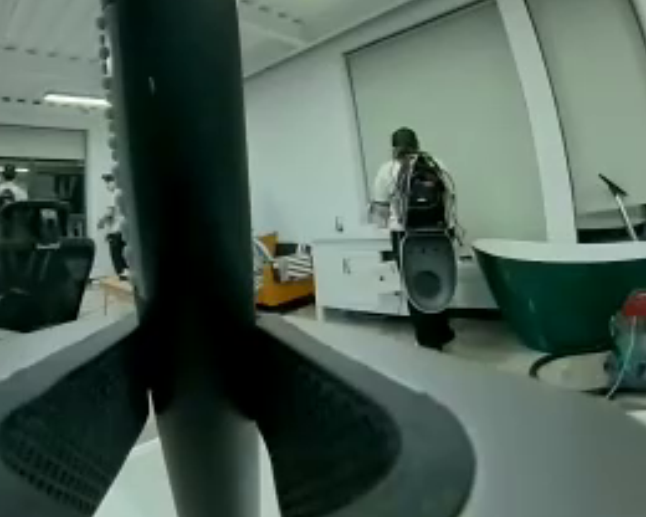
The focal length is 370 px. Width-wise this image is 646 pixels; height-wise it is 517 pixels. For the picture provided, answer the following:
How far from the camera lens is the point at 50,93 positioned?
3273 millimetres

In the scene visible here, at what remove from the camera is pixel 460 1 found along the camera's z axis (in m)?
2.819

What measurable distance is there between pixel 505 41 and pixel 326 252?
2370 mm

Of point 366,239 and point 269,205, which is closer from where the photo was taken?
point 366,239

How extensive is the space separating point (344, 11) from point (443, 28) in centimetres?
96.5

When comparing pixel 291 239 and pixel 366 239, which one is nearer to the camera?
pixel 366 239

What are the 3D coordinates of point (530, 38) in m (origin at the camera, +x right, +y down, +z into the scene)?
(1.744, -1.552, 2.599)

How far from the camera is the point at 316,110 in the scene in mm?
3848

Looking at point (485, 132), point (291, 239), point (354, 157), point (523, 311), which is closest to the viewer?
point (523, 311)

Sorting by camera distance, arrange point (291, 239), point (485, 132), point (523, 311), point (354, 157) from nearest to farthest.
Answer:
point (523, 311)
point (485, 132)
point (354, 157)
point (291, 239)

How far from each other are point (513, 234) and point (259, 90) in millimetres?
3123

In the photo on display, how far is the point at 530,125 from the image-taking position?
278.7 cm

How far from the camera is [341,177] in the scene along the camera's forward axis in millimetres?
3848

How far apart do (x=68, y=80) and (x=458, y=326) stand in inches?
183.03

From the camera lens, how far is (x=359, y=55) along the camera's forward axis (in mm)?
3554

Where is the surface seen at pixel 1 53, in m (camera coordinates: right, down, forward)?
(-3.250, -1.935, 2.470)

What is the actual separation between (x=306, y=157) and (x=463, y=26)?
6.703 feet

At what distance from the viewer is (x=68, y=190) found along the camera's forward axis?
4.391m

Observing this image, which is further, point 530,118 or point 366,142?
point 366,142

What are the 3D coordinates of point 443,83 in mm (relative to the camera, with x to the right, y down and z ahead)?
(1153, -1478, 3188)

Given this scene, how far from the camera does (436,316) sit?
2.723m

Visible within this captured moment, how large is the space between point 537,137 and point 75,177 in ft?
17.686

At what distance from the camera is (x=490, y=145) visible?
3112 millimetres
